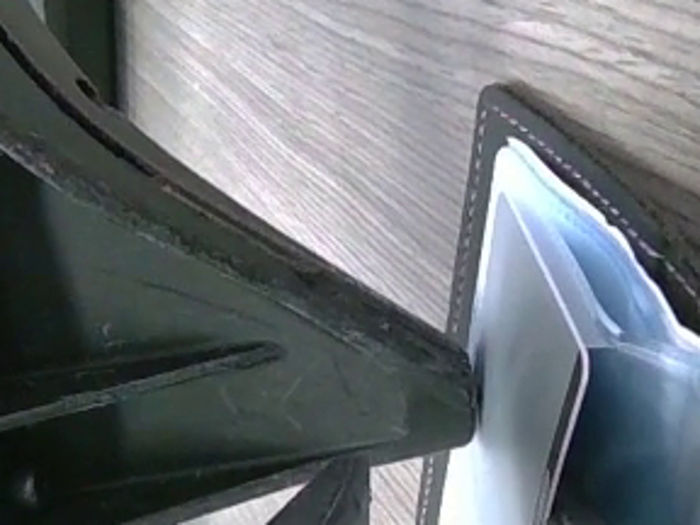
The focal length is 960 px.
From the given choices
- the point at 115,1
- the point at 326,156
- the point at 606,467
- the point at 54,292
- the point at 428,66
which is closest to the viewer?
the point at 606,467

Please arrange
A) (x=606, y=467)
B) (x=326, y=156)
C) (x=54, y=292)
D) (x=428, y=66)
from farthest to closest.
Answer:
(x=326, y=156) > (x=428, y=66) > (x=54, y=292) > (x=606, y=467)

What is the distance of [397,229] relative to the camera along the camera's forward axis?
0.20 m

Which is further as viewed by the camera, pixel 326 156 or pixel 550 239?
pixel 326 156

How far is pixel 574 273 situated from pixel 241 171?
17.5 cm

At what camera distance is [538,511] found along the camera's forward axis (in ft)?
0.43

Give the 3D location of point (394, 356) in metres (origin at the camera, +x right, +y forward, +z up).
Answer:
(0.007, 0.152, -0.015)

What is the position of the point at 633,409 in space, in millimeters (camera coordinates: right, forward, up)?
(37, 119, -19)

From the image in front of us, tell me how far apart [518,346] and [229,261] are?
0.04m

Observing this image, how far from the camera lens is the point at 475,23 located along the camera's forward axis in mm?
164

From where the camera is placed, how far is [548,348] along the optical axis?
133mm

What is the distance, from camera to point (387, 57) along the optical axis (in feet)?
0.64

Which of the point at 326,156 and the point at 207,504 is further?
the point at 326,156

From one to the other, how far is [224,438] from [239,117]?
150 millimetres

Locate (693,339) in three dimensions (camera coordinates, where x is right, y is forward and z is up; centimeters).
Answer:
(4.2, 11.2, -0.9)

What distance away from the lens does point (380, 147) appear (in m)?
0.20

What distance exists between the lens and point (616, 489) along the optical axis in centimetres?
12.4

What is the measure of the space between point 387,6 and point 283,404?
84mm

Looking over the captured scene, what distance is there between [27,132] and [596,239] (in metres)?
0.08

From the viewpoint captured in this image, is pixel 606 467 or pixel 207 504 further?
pixel 207 504

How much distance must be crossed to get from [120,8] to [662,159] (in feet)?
1.07

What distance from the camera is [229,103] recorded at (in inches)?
11.56

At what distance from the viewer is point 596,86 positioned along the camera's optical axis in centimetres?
13.6
